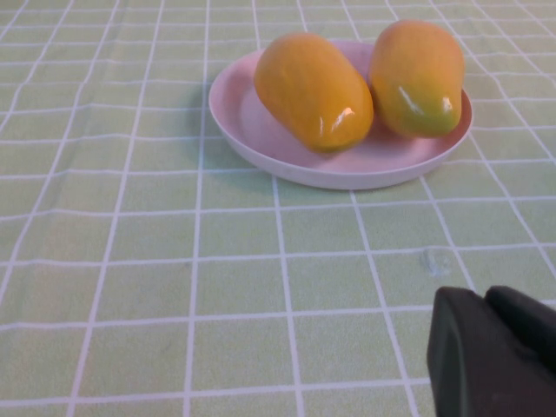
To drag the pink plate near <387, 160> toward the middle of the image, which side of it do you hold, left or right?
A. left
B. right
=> A
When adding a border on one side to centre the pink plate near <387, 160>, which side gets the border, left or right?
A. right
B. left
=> A
